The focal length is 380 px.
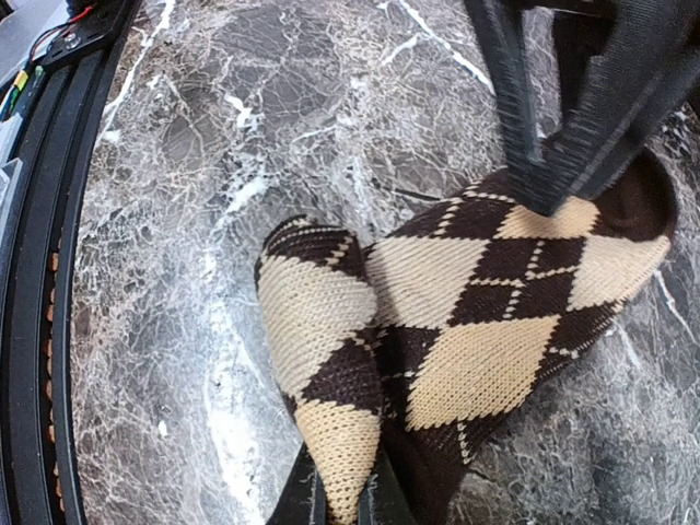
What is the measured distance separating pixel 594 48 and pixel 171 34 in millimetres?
239

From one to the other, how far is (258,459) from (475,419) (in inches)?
2.54

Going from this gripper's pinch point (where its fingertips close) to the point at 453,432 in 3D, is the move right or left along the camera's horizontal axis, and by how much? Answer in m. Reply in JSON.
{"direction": "right", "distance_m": 0.031}

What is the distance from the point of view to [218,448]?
103 millimetres

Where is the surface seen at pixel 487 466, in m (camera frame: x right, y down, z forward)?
(0.044, 0.061, 0.095)

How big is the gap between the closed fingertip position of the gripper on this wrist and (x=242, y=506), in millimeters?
38

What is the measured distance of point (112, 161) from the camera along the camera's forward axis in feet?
0.506

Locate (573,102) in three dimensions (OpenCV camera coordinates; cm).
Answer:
(9.1, -6.3, 11.8)

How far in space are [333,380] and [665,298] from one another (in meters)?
0.135

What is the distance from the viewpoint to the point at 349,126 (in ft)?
0.490

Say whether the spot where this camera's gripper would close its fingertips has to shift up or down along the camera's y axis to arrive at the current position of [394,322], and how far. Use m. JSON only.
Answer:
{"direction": "up", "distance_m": 0.034}

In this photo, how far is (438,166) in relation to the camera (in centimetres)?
13.8

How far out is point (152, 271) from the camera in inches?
5.06

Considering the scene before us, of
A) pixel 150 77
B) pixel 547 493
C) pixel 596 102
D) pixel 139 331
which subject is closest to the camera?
pixel 596 102

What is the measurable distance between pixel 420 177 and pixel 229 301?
83 mm

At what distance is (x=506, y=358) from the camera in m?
0.098

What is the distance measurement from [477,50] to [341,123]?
92 millimetres

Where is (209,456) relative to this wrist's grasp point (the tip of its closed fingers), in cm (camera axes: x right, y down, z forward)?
(-4.1, 0.9, 0.8)

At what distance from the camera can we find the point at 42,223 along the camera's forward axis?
0.144 m

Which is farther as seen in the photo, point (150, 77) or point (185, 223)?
point (150, 77)

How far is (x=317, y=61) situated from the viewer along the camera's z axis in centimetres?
16.9

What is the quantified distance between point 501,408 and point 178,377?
0.100m

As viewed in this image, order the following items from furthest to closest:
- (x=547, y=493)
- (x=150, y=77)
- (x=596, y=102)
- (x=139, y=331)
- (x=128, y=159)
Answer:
(x=150, y=77) > (x=128, y=159) > (x=139, y=331) > (x=547, y=493) > (x=596, y=102)

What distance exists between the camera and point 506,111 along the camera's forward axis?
93 millimetres

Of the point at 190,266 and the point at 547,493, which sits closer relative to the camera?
the point at 547,493

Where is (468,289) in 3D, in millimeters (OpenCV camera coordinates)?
(40, 8, 112)
